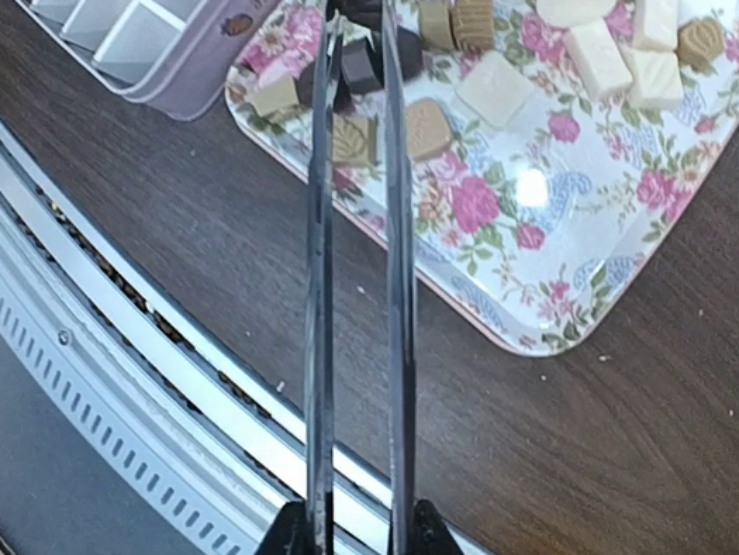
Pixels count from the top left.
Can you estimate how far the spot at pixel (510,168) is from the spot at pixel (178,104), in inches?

About 6.7 in apart.

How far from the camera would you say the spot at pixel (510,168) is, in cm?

21.1 cm.

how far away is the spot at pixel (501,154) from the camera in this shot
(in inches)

Roughly 8.3 in from the viewpoint.

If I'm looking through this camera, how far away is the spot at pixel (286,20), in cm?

It's roughly 21.8 cm from the lens.

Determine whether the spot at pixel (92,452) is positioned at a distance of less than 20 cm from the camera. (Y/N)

N

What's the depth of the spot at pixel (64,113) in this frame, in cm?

Its depth is about 26.6 cm.

